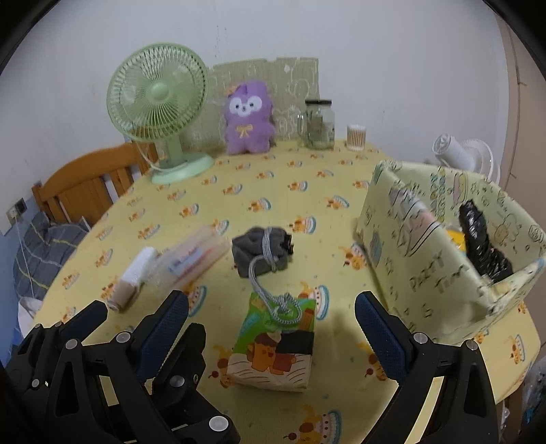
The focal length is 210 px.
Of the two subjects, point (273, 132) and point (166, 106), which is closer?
point (166, 106)

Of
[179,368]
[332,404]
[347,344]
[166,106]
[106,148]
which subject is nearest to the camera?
[179,368]

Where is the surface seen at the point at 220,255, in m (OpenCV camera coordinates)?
(-0.058, 0.024, 0.234)

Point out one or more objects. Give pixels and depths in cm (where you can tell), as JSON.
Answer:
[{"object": "patterned yellow box", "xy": [444, 253], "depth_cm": 8.5}, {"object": "clear plastic pouch", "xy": [191, 261]}, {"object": "white fan", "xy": [464, 154]}]

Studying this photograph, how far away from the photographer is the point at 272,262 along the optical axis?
193 millimetres

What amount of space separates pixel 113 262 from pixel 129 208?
0.171 m

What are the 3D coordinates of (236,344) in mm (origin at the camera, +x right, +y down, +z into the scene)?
(-24, 74, 127)

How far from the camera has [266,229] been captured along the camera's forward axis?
0.203 metres

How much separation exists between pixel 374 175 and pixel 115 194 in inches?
35.78

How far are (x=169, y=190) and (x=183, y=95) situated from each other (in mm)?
202

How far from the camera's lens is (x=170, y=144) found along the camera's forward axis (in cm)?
43.9

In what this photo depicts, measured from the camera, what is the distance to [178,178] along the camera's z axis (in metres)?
0.439

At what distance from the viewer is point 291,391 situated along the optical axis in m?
0.111

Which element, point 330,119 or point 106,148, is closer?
point 330,119

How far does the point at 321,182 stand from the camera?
363 millimetres

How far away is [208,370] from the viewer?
0.436 feet

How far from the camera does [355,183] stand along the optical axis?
35.5 centimetres

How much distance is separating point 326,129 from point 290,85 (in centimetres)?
18.8
